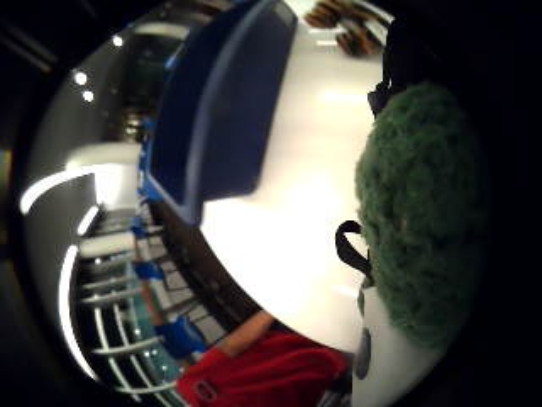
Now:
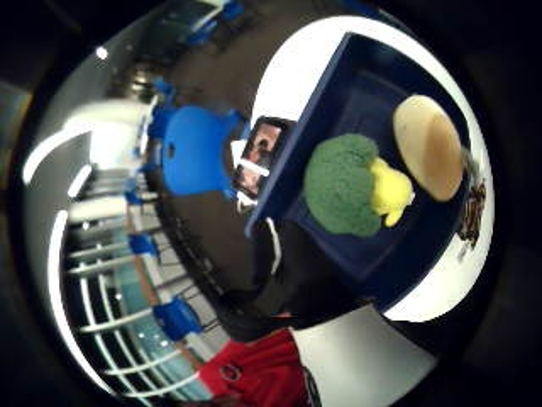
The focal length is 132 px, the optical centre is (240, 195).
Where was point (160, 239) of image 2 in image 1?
[167, 266]
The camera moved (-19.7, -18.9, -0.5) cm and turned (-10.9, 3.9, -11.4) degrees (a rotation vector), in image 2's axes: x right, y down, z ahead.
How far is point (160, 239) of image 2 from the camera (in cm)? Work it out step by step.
In image 1: (167, 266)
Lens distortion: too large to triangulate
Estimated depth: about 211.0 cm
